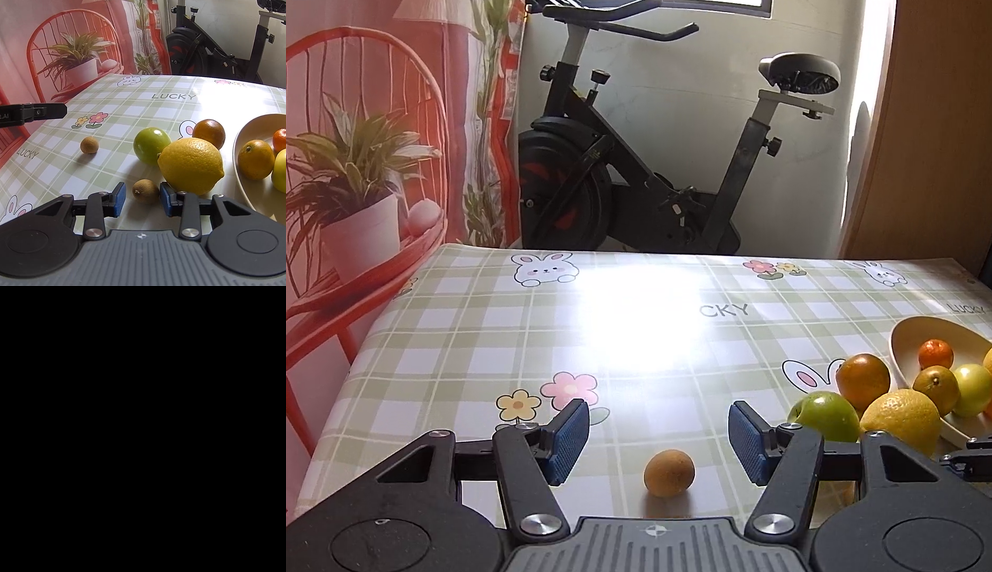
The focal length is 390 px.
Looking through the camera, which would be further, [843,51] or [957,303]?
[843,51]

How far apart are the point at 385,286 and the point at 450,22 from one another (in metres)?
0.443

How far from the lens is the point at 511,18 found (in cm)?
79.2

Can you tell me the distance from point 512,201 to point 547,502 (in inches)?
43.82

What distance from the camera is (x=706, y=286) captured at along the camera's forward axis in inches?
16.43

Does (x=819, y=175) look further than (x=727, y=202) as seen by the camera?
Yes

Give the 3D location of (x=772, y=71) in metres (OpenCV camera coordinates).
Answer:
(0.296, -0.498, 0.772)

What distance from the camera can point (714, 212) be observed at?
107.3cm

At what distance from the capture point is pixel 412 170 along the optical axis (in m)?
0.502

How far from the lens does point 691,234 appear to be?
3.665ft

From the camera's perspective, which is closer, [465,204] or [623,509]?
[623,509]

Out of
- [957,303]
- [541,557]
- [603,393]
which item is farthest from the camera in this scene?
[957,303]

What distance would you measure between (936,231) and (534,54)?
1396 millimetres

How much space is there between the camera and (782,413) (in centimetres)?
25.9

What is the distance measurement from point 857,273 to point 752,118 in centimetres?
60.7

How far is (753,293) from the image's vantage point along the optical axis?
40.9 centimetres

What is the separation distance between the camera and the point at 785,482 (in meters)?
0.069

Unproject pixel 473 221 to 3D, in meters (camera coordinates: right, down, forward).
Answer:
(-0.366, -0.147, 0.815)

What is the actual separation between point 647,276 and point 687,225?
0.718m

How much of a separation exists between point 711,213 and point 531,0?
815 mm

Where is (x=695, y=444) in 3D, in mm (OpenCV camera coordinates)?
(36, 100, 234)

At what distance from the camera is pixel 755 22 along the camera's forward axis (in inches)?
40.00

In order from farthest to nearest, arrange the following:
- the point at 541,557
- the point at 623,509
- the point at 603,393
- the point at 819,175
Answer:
1. the point at 819,175
2. the point at 603,393
3. the point at 623,509
4. the point at 541,557
